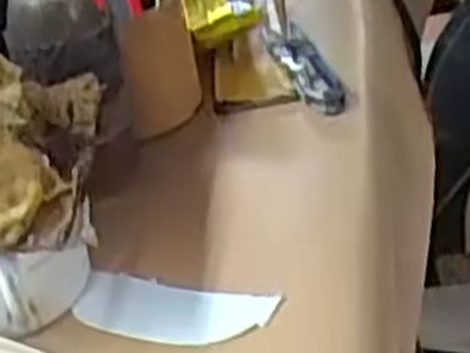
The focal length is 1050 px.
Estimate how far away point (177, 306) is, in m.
0.46
